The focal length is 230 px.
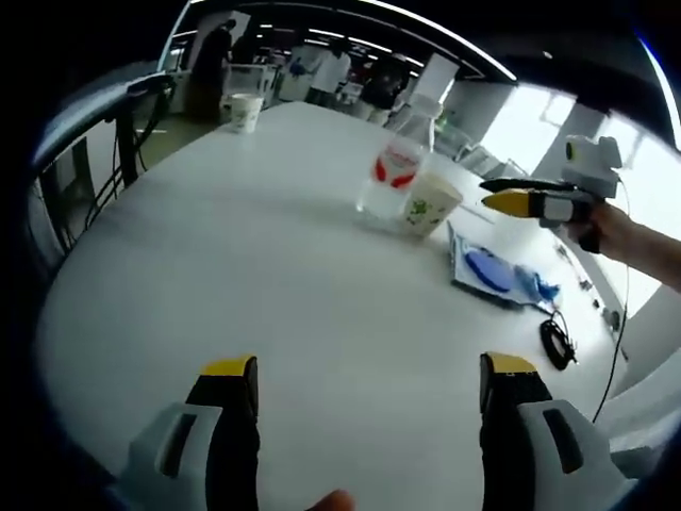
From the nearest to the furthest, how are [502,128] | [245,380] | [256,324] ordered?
[245,380] → [256,324] → [502,128]

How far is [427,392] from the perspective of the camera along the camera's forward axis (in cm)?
16.0

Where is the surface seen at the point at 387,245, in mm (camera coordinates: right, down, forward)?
(32, -21, 277)

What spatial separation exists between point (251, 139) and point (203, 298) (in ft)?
1.172

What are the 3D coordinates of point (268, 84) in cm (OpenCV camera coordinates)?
(-129.7, -247.6, 221.0)

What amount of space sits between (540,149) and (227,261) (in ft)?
12.607

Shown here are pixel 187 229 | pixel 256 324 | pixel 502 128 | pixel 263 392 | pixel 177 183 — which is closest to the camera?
pixel 263 392

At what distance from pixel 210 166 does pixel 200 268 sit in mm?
197

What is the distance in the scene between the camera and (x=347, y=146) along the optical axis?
0.500 m

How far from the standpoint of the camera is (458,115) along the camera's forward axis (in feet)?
14.198

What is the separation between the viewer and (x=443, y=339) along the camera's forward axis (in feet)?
0.678

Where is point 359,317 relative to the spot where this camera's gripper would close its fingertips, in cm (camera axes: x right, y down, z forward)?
(0.0, -0.3, 6.5)

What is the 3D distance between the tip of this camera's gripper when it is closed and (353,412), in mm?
54

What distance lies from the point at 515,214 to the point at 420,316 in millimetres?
141

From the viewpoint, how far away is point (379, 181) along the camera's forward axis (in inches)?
9.64

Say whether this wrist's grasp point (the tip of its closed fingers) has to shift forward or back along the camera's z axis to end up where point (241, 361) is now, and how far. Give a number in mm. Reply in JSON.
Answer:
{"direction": "back", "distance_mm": 33}

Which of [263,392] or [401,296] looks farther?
[401,296]

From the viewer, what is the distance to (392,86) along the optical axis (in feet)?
6.377

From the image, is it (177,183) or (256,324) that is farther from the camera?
(177,183)

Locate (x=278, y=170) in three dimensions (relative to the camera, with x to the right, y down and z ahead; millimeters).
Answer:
(-127, -139, 306)

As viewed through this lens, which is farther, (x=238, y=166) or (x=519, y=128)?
(x=519, y=128)

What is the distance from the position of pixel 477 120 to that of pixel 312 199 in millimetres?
5193

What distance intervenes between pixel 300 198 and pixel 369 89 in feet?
8.421

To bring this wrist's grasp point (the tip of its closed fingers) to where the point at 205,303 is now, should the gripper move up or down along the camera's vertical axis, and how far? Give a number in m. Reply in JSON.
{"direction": "up", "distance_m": 0.019}

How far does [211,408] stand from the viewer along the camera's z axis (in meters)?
0.056

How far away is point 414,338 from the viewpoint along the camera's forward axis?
19.6cm

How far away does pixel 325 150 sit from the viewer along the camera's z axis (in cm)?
42.7
